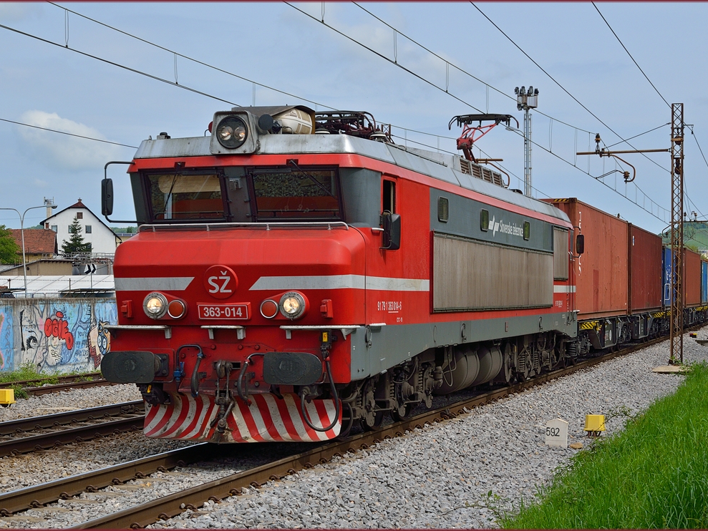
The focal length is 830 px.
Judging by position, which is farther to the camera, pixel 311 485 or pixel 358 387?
pixel 358 387

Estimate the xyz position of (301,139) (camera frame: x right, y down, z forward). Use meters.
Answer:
(-0.62, -1.50, 9.89)

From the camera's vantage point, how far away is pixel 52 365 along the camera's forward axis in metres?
21.8

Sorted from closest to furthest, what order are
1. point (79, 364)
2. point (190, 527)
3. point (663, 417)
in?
point (190, 527), point (663, 417), point (79, 364)

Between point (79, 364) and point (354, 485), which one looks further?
point (79, 364)

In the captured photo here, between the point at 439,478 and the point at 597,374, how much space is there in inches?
486

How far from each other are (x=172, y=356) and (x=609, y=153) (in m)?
20.9

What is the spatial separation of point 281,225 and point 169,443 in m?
3.46

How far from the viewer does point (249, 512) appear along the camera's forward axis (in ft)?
24.1

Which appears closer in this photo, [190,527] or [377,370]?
[190,527]

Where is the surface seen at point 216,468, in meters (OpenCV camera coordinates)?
(-1.54, 2.27, 9.37)

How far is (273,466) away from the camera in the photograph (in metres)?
8.85

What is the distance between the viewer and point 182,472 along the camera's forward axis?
9.08 meters

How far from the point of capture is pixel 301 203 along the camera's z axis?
9.85 metres

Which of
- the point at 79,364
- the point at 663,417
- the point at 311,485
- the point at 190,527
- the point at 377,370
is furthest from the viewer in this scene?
the point at 79,364

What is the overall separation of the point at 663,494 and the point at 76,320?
1891 cm

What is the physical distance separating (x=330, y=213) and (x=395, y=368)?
276cm

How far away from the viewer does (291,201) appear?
32.3ft

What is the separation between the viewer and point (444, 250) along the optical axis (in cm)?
1216

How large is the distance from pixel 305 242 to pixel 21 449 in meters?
4.43

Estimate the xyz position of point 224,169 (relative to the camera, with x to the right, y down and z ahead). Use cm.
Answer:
(-154, -114, 992)

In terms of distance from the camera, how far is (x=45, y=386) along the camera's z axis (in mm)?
17603

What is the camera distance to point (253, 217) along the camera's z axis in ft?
32.4
